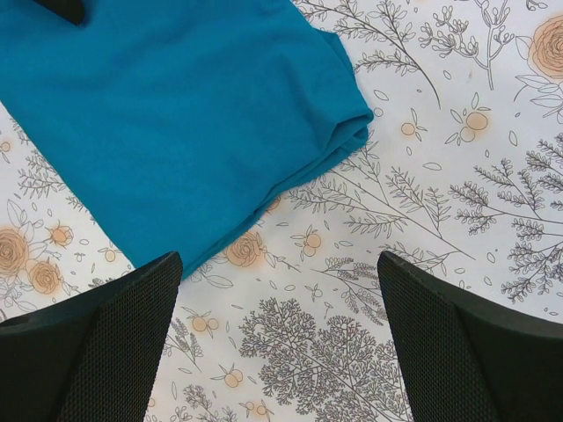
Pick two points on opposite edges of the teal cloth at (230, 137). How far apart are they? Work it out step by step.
Actual size ≈ 25.2 cm
Edges: (30, 137), (367, 137)
Apparent size = 367 − 30 = 337 px
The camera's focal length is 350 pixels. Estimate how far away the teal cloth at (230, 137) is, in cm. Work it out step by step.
Distance = focal length × actual size / apparent size = 350 × 25.2 / 337 = 26.2 cm
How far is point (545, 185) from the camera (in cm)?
21.3
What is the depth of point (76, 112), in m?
0.251
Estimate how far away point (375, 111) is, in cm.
23.1
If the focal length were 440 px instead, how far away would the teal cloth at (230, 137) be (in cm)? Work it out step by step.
Distance = focal length × actual size / apparent size = 440 × 25.2 / 337 = 32.9 cm
